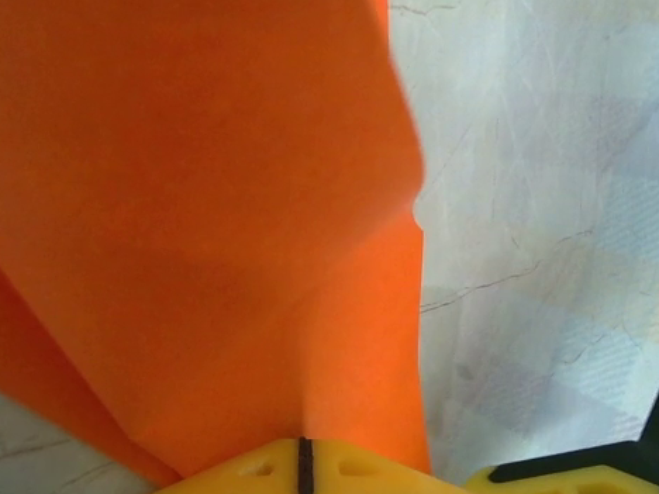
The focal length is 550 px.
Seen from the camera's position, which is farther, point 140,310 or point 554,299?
point 554,299

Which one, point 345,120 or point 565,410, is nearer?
point 345,120

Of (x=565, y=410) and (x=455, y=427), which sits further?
(x=565, y=410)

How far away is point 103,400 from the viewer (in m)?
0.063

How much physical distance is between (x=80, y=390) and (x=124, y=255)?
0.053 ft

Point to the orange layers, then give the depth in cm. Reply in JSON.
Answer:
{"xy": [140, 175], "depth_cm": 5.9}

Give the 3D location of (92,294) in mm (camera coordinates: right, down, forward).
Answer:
(-26, 5, 59)

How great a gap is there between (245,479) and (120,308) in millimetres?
30

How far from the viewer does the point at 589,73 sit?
0.138 metres

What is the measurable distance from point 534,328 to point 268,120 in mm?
120

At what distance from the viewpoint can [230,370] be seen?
7.6 cm

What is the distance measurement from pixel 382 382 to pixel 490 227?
44 millimetres

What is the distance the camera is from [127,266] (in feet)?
0.200

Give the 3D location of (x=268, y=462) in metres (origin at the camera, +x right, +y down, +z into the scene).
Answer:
(-0.009, 0.031, 0.079)

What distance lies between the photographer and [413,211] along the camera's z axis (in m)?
0.099

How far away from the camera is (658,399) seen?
15.4cm

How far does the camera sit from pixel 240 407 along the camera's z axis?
79 millimetres

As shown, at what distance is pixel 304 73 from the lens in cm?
7.0
